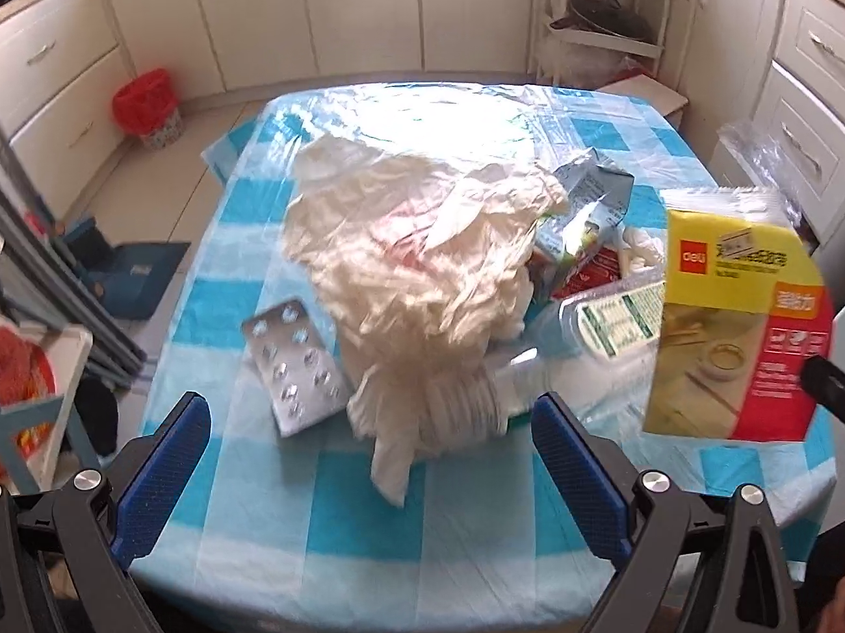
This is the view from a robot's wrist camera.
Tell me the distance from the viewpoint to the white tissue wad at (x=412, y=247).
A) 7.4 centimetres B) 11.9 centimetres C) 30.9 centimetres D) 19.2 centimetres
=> D
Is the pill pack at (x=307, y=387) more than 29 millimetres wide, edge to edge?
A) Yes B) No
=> A
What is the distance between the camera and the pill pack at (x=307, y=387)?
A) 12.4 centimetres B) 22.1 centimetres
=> B
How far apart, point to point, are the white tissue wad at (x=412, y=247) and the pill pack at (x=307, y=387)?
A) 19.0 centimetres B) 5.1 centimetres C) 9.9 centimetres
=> C
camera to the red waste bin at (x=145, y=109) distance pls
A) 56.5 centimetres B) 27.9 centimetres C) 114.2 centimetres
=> C
